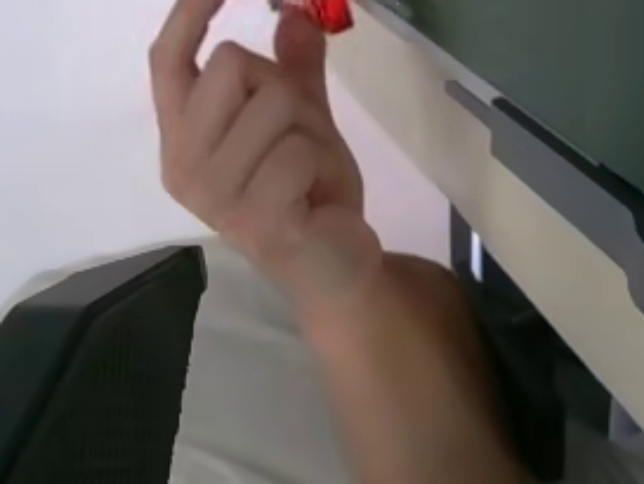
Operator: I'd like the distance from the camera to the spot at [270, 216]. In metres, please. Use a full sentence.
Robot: The spot at [270, 216] has a depth from the camera of 0.382 metres.
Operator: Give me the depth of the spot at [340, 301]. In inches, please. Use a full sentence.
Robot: From where the picture was taken, the spot at [340, 301] is about 17.6 inches away.
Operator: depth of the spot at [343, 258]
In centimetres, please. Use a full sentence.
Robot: The spot at [343, 258] sits 41.5 centimetres from the camera.
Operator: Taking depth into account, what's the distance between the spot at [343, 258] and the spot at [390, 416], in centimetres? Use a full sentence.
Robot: A straight line from the spot at [343, 258] to the spot at [390, 416] would be 11.5 centimetres long.
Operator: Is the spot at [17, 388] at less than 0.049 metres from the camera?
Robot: no
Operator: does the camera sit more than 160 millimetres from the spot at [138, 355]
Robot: no
